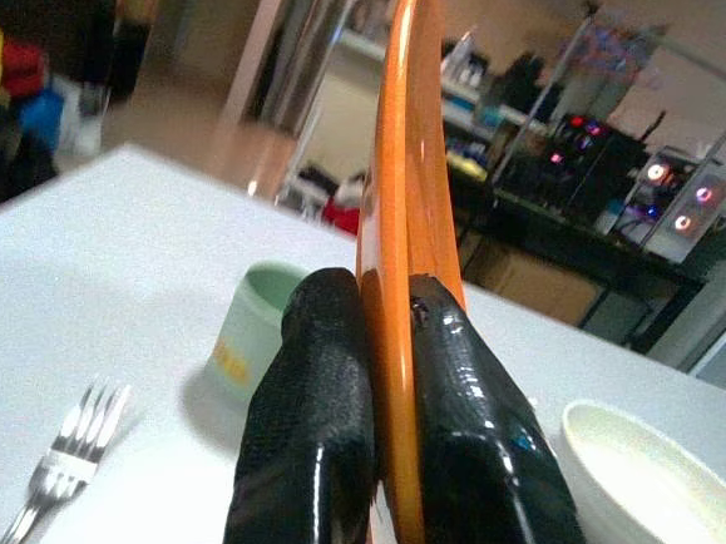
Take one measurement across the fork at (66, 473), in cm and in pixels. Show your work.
True size ~ 2.8 cm
Edge pixels: (41, 459), (85, 485)
Size in pixels = sqrt((85 - 41)**2 + (485 - 459)**2) = 51 px
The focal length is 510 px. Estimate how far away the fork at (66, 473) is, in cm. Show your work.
Depth = focal length * true size / size in pixels = 510 * 2.8 / 51 = 28.0 cm
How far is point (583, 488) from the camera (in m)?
0.352
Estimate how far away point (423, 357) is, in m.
0.065
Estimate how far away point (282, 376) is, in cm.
6.4
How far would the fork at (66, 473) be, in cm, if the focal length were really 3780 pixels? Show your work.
Depth = focal length * true size / size in pixels = 3780 * 2.8 / 51 = 207.5 cm
